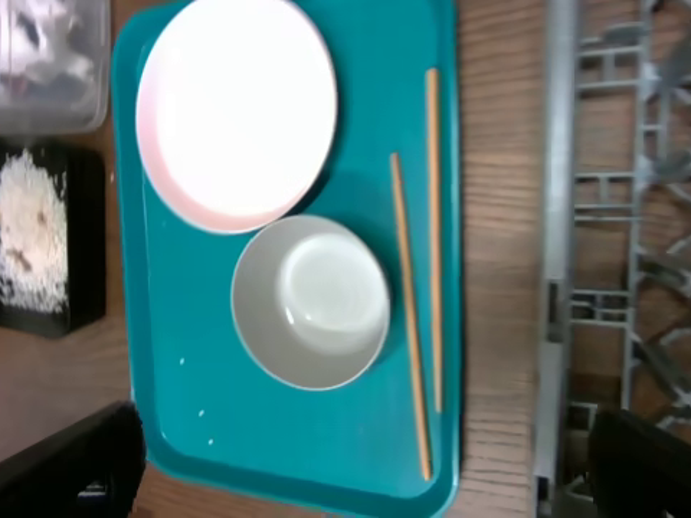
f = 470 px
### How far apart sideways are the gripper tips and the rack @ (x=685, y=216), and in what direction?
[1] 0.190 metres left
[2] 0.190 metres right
2

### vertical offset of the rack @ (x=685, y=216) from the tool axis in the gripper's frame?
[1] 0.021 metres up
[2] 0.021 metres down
2

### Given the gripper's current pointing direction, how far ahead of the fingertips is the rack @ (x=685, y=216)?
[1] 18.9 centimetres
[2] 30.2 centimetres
1

